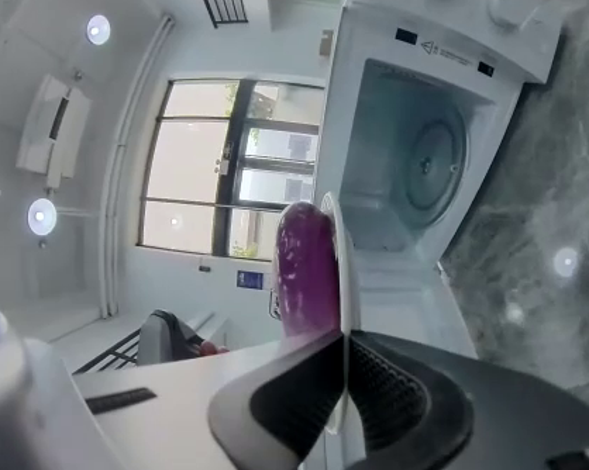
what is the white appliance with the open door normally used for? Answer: heating up food
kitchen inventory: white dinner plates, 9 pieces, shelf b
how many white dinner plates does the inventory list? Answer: 9 pieces
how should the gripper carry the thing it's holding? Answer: keep it level and move slowly so nothing rolls off.
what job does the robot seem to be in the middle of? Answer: moving a plate of food to or from a microwave
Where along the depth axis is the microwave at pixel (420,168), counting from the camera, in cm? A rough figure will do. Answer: 37cm.
